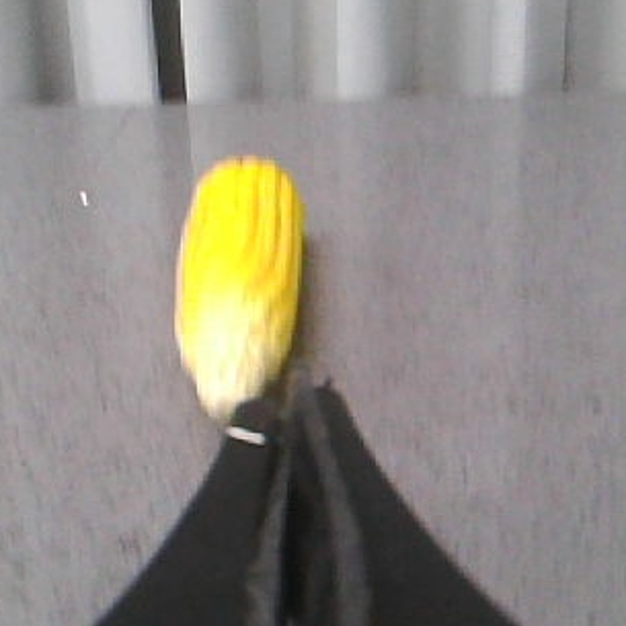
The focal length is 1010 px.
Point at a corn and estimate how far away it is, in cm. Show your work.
Pixel: (243, 239)
Opposite edges: (177, 286), (297, 295)
Apparent span = sqrt((297 - 177)^2 + (295 - 286)^2) = 120 px
Actual span ≈ 4.5 cm
Depth = focal length * actual span / apparent span = 1010 * 4.5 / 120 = 37.9 cm
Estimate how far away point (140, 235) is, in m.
0.517
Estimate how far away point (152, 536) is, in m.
0.298
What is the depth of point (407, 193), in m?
0.558
